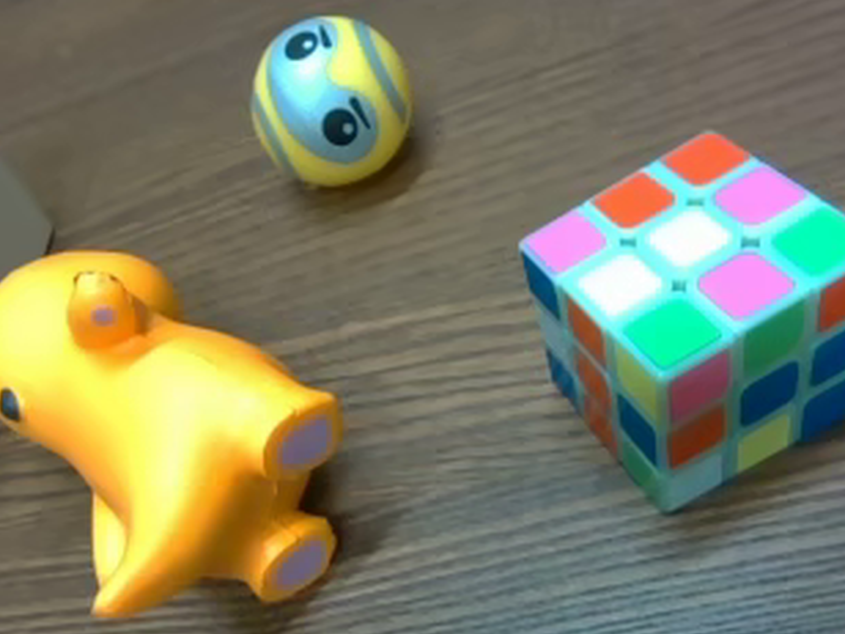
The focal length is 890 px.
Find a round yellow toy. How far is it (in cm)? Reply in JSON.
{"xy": [333, 108], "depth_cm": 30.0}
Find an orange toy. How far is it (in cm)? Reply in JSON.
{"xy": [174, 413], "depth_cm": 21.4}
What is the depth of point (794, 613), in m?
0.20
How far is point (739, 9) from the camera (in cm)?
32.4
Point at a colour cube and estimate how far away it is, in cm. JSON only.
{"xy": [706, 273], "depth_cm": 18.9}
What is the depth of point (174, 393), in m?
0.22
